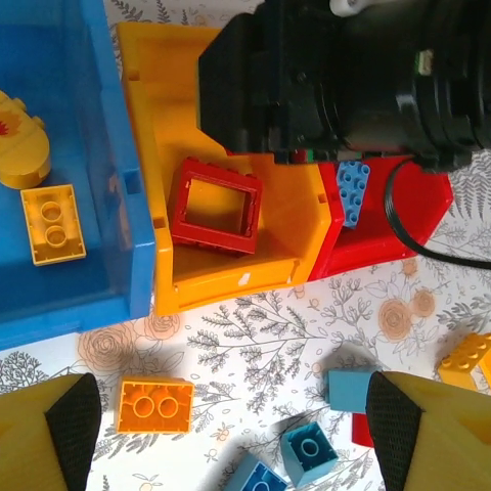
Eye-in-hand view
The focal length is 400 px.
<question>Reply with right or left: which side of the yellow-orange two-stud brick at (53, 223) is the blue flat brick at (351, 191) on in the image?</question>
<answer>right</answer>
<question>depth check: moving the blue bin at (125, 153) to the red open-frame brick at (215, 205), does it go closer to the camera or farther from it?</question>
<answer>farther</answer>
<question>Toward which side of the picture must the blue bin at (125, 153) be pushed to come into line with the gripper?</question>
<answer>right</answer>
<question>Is the orange brick at (155, 404) farther from the gripper's fingertips than 9.9 cm, taking the shortest straight path? (Y/N)</question>
<answer>Y</answer>
<question>For a robot that picked up the red open-frame brick at (215, 205), which way would it carry it to reach the yellow-orange two-stud brick at (53, 223), left or right in the frame?</question>
<answer>left</answer>
<question>Would advancing the gripper 61 cm along its pointing direction carry the fingertips beyond the point level with the blue flat brick at (351, 191)? (Y/N)</question>
<answer>Y</answer>
<question>Image-space vertical direction of the blue bin at (125, 153) relative to the orange brick at (155, 404): up or down?</question>
<answer>up</answer>
<question>Take the red open-frame brick at (215, 205) as the reference point: in the frame, is the orange brick at (155, 404) up or down from it?</question>
<answer>down</answer>
